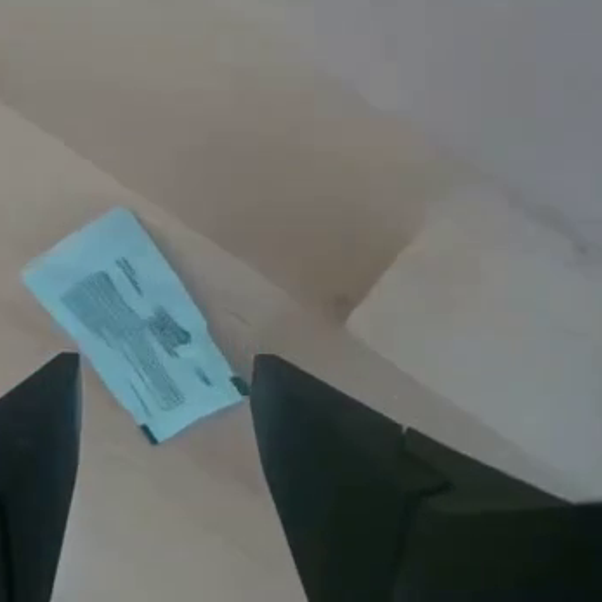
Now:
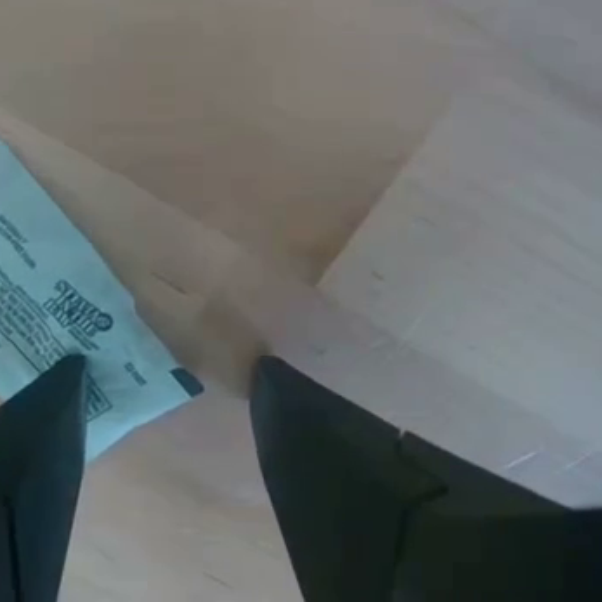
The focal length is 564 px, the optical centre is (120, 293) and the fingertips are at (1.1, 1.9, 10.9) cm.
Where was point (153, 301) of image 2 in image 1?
[220, 325]
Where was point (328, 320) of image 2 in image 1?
[348, 349]
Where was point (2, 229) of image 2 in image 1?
[123, 267]
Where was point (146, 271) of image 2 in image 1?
[217, 305]
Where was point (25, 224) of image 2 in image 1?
[138, 265]
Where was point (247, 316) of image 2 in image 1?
[287, 342]
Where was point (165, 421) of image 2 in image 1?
[221, 415]
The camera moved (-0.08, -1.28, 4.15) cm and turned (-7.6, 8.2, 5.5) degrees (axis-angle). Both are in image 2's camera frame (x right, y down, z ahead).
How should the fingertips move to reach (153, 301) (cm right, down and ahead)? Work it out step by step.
In image 1: (220, 325)
Lens distortion: small
Without the rotation = (220, 325) rotated by (7.6, -8.2, -5.5) degrees = (137, 244)
Shift in y = 244 - 301 = -57 px
Pixels from centre = 244 - 293 = -49 px
Depth = (focal length · move down - pixels from centre · move ahead) / shift = (564 · (-1.28) - (-49) · 4.15) / (-57) = (-721.92 - (-203.35)) / (-57) = -518.57 / (-57) = 9.1 cm
Right of the camera = (x - centre x) · depth / focal length = (153 - 120) · 9.1 / 564 = 0.5 cm
Down from the camera = (y - centre y) · depth / focal length = (301 - 293) · 9.1 / 564 = 0.1 cm
Offset = (right, down, depth) - fingertips = (0.5, 0.1, 9.1) - (1.1, 1.9, 10.9) = (-0.6, -1.8, -1.8) cm
Would closing now pinch that exact spot? no
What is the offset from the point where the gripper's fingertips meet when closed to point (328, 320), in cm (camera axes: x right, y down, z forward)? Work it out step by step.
In image 1: (348, 349)
Lens distortion: small
Without the rotation = (348, 349) rotated by (7.6, -8.2, -5.5) degrees = (259, 256)
Shift in x = 259 - 328 = -69 px
Pixels from centre = 259 - 120 = 139 px
Depth = (focal length · move right - pixels from centre · move ahead) / shift = (564 · (-0.08) - 139 · 4.15) / (-69) = (-45.12 - 576.85) / (-69) = -621.97 / (-69) = 9.0 cm
Right of the camera = (x - centre x) · depth / focal length = (328 - 120) · 9.0 / 564 = 3.3 cm
Down from the camera = (y - centre y) · depth / focal length = (320 - 293) · 9.0 / 564 = 0.4 cm
Offset = (right, down, depth) - fingertips = (3.3, 0.4, 9.0) - (1.1, 1.9, 10.9) = (2.2, -1.5, -1.9) cm
Would closing now pinch that exact spot? no
